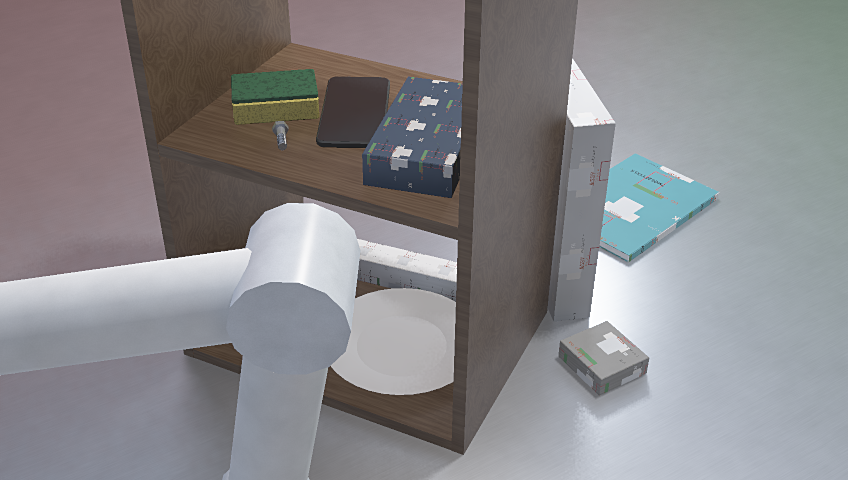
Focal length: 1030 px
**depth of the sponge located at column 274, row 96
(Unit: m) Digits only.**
1.15

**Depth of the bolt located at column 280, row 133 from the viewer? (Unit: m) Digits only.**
1.12

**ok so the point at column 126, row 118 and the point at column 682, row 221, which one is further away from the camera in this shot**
point at column 126, row 118

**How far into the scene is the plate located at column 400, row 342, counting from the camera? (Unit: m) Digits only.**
1.31

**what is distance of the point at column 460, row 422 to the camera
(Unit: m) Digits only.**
1.16

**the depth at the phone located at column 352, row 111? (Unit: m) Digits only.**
1.17

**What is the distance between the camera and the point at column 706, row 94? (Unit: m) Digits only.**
1.89

